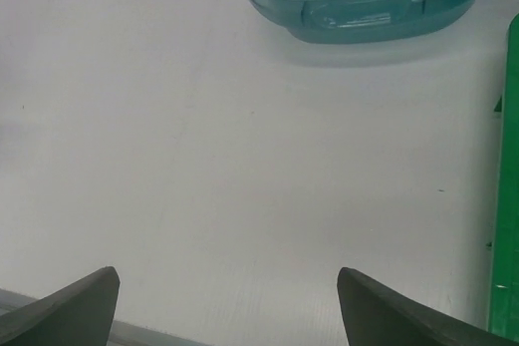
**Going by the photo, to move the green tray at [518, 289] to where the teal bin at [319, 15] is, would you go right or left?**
left

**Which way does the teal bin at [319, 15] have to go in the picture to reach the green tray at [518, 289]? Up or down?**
down

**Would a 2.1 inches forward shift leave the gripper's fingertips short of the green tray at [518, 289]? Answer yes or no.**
yes

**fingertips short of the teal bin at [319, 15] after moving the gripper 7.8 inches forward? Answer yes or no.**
yes

